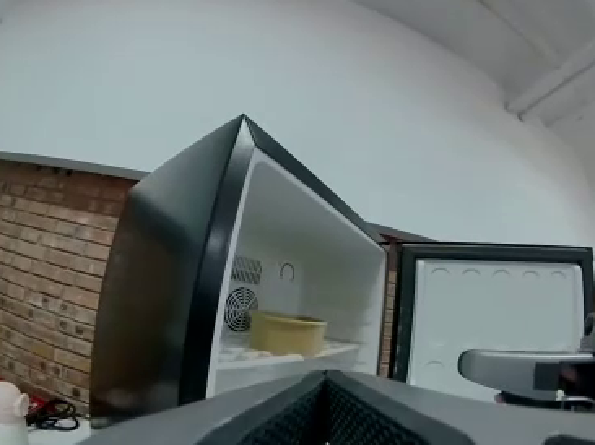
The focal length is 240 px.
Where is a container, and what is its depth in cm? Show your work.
Pixel: (286, 333)
Opposite edges: (250, 330), (324, 341)
Size in the image = √((324 - 250)² + (341 - 330)²) = 75 px
Real size ≈ 10.5 cm
Depth = focal length × real size / size in the image = 240 × 10.5 / 75 = 33.6 cm
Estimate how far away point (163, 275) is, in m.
0.196
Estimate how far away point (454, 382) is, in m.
0.382
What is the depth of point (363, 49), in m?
1.186
